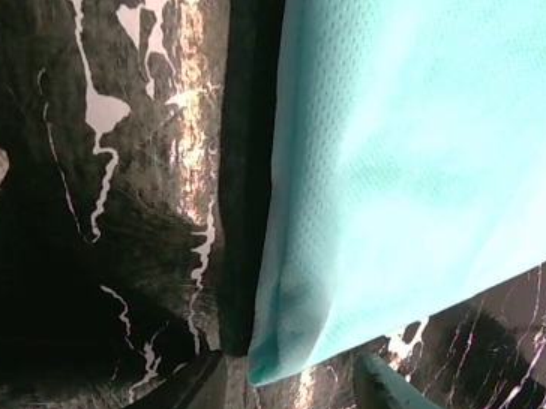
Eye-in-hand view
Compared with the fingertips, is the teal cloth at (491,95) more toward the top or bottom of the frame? Top
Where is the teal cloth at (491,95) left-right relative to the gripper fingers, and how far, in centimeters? Right: 5.5 centimeters
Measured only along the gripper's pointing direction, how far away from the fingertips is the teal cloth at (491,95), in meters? 0.060 meters
